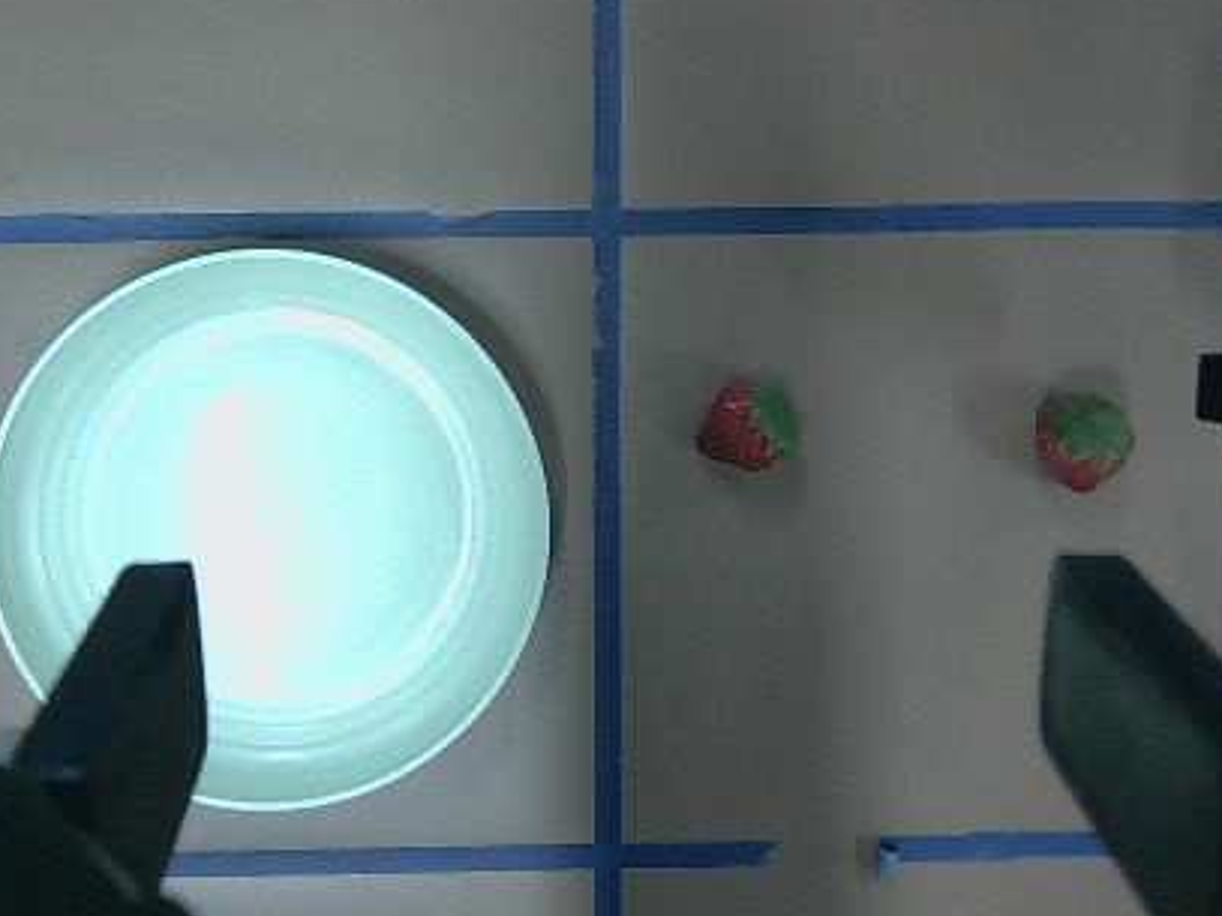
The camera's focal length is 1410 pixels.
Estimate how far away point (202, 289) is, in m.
0.49
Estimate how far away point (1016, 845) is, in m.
0.53
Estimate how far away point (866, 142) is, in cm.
51.0
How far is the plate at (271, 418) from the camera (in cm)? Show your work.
Actual span ≈ 19.9 cm
Edges: (35, 363), (503, 678)
Span in the image = √((503 − 35)² + (678 − 363)²) = 564 px
Depth = focal length × actual span / span in the image = 1410 × 19.9 / 564 = 49.7 cm
